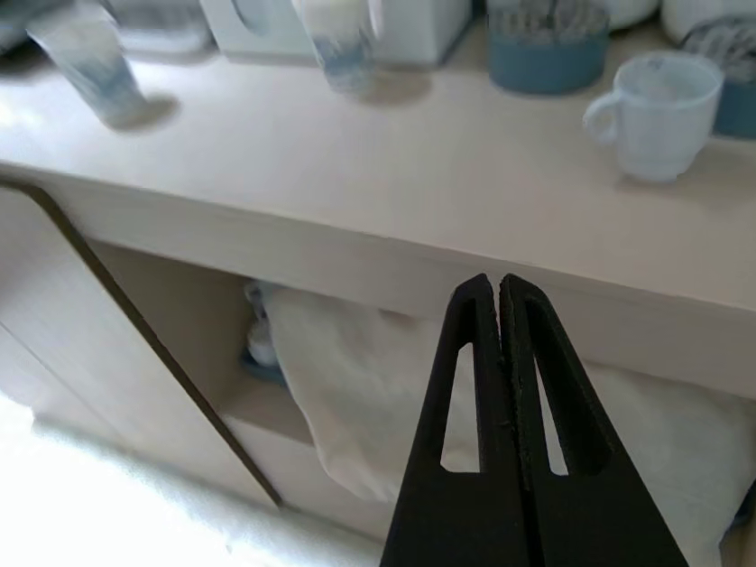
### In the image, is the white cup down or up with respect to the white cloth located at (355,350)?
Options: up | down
up

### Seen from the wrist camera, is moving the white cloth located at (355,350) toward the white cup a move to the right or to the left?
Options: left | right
right

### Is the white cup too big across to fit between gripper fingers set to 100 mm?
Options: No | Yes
No

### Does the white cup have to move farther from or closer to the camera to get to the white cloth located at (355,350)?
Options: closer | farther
farther

